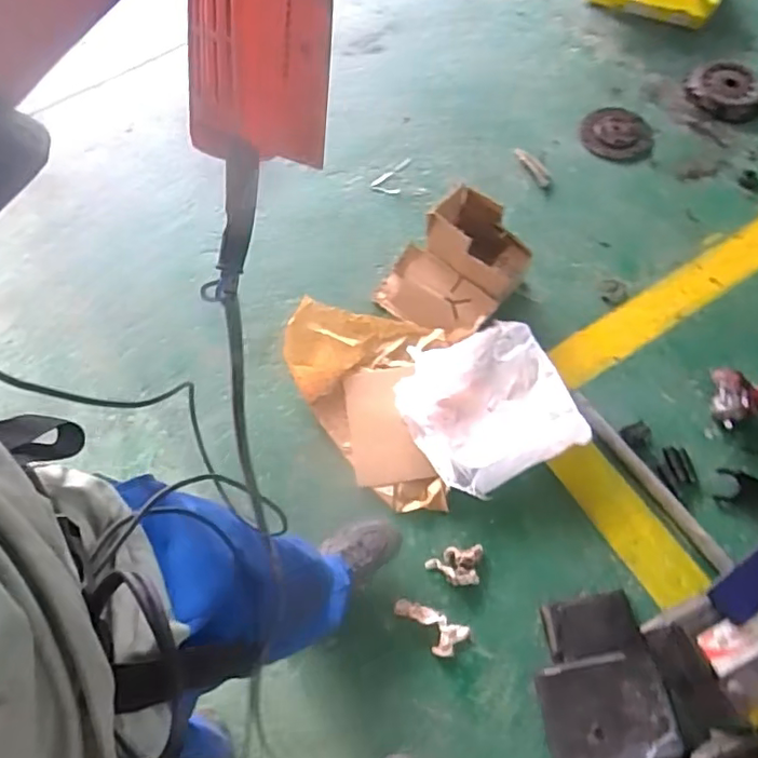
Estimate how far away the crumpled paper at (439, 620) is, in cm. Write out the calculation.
Endpoints: (395, 602), (466, 640)
Physical size ≈ 15.5 cm
Size in pixels = sqrt((466 - 395)^2 + (640 - 602)^2) = 81 px
Focal length ≈ 620 px
Distance = focal length * physical size / size in pixels = 620 * 15.5 / 81 = 118.6 cm
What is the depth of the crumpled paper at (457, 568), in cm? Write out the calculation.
Endpoints: (424, 562), (481, 562)
Physical size ≈ 11.6 cm
Size in pixels = 481 - 424 = 57 px
Distance = focal length * physical size / size in pixels = 620 * 11.6 / 57 = 126.2 cm
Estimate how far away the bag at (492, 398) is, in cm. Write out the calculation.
Endpoints: (410, 348), (490, 493)
Physical size ≈ 36.7 cm
Size in pixels = sqrt((490 - 410)^2 + (493 - 348)^2) = 166 px
Distance = focal length * physical size / size in pixels = 620 * 36.7 / 166 = 137.1 cm
